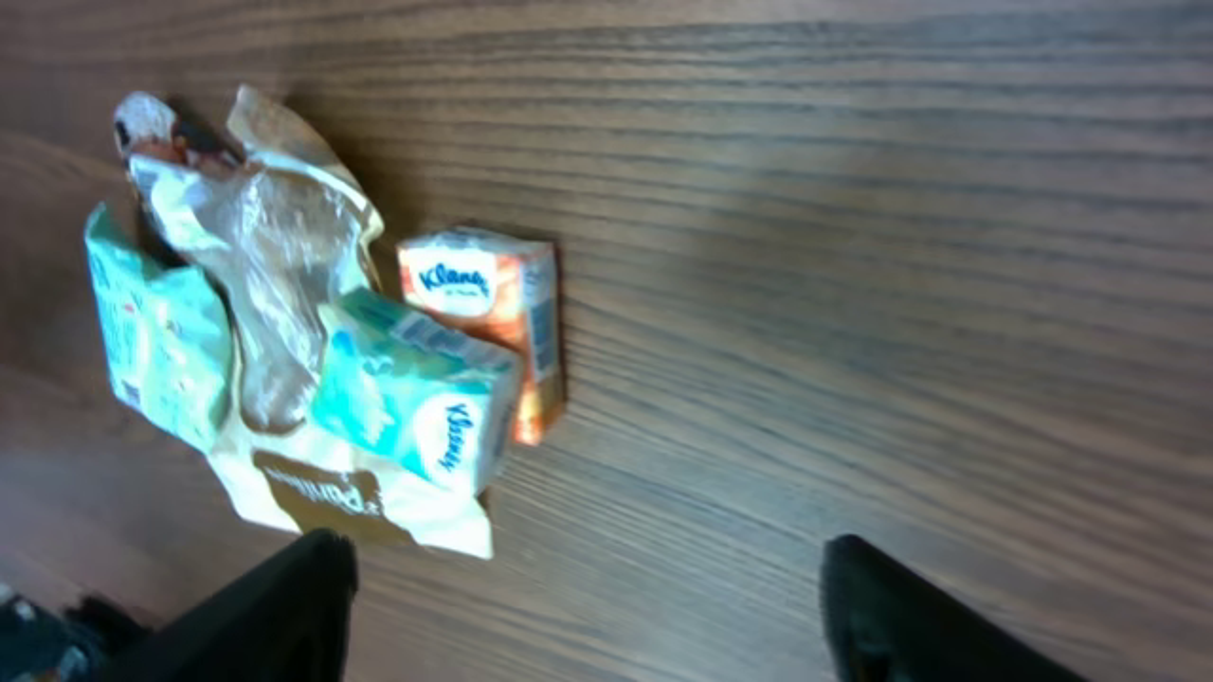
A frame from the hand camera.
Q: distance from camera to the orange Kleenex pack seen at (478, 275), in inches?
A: 8 in
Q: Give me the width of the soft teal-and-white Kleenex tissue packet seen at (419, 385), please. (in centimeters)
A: 7 cm
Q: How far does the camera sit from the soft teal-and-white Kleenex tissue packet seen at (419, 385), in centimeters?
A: 20 cm
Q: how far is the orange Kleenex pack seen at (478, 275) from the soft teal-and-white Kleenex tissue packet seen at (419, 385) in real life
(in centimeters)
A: 4 cm
